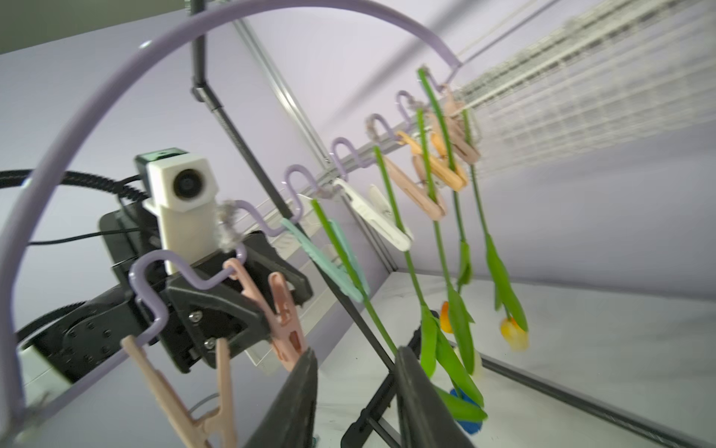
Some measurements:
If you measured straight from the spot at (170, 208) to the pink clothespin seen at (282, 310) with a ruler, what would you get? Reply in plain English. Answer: roughly 100 mm
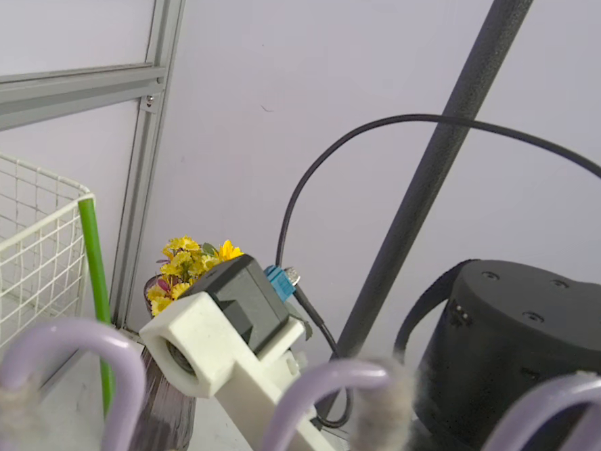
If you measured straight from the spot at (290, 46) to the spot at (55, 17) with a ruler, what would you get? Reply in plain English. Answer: roughly 305 mm
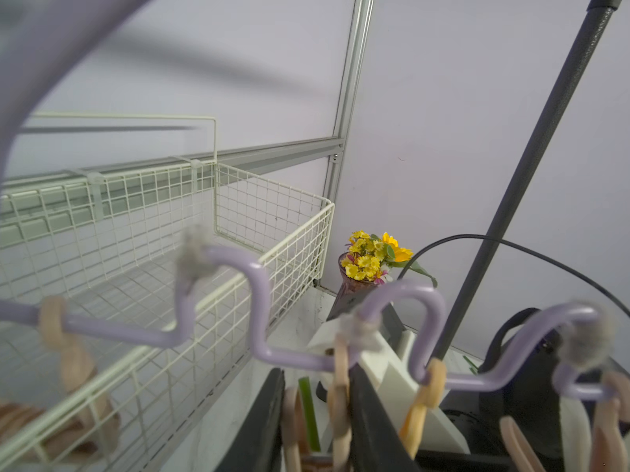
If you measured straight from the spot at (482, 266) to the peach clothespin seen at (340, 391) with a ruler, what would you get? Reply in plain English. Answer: roughly 288 mm
